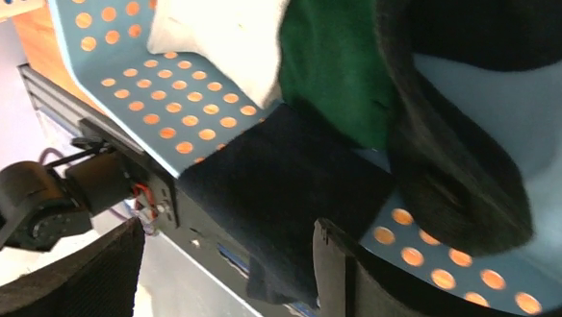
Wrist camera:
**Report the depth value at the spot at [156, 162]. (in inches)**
about 17 inches

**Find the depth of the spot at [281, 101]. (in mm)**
about 233 millimeters

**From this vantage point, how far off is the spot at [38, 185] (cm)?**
about 39 centimeters

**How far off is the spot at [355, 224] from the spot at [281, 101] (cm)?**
about 9 centimeters

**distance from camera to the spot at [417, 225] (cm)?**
about 19 centimeters

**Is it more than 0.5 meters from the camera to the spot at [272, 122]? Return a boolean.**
false

